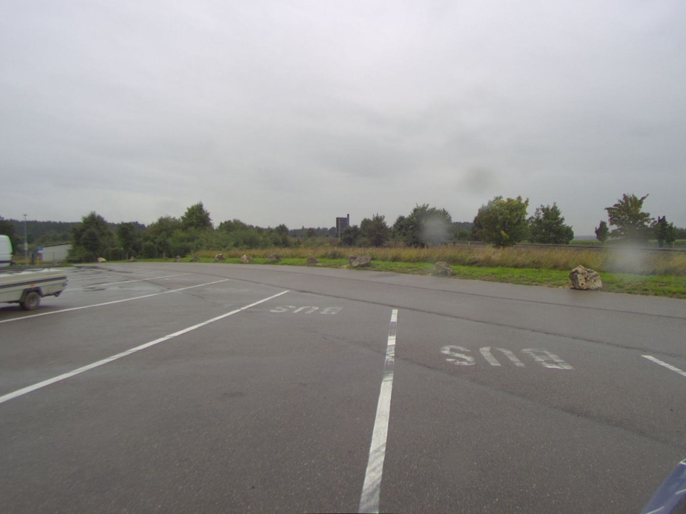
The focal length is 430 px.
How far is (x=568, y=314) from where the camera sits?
8.72 meters

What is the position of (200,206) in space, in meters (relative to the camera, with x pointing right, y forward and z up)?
(-26.64, 80.22, 9.09)

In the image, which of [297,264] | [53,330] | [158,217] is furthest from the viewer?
[158,217]

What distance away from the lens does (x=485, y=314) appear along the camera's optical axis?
890 centimetres

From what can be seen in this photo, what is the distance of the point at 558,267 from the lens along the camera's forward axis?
16.2 m

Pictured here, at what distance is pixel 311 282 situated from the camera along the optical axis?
1598 cm

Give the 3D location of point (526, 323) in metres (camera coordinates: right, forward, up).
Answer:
(3.44, 7.91, -1.20)

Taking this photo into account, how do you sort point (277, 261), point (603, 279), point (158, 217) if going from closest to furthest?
1. point (603, 279)
2. point (277, 261)
3. point (158, 217)

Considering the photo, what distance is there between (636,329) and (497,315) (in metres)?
2.39

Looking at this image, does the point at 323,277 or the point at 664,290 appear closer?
the point at 664,290

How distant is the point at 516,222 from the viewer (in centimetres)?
4512

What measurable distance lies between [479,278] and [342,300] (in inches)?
277

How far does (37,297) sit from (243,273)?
1134 centimetres

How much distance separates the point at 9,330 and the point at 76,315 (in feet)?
5.08

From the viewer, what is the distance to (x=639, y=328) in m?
7.10

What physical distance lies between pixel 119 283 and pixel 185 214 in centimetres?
6865

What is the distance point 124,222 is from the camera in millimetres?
61631

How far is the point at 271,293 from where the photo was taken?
12.8 meters

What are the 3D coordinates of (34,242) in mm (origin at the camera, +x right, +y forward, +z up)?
(-51229, 71836, 2405)

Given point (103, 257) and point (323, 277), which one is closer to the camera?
point (323, 277)

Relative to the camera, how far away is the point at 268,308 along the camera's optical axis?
972cm

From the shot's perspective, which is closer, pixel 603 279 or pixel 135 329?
pixel 135 329

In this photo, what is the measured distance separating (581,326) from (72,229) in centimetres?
9156
